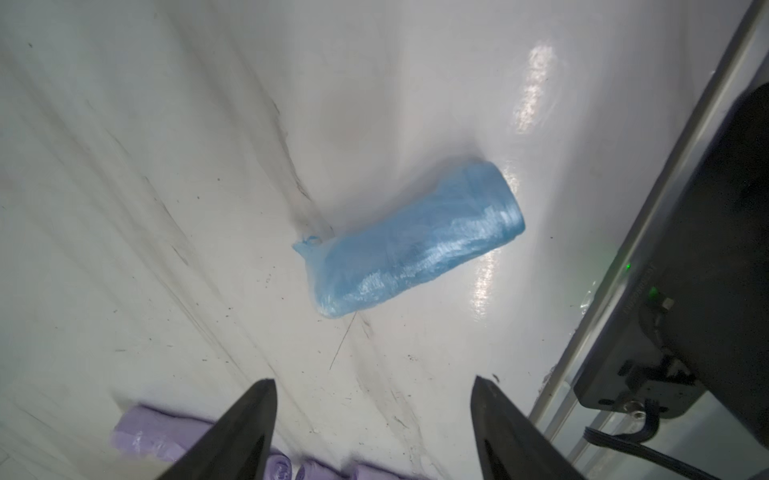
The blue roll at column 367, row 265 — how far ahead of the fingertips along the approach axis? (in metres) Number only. 0.048
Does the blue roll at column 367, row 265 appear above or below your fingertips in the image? above
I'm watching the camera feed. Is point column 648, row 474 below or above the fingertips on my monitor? below
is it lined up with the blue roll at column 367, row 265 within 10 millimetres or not no
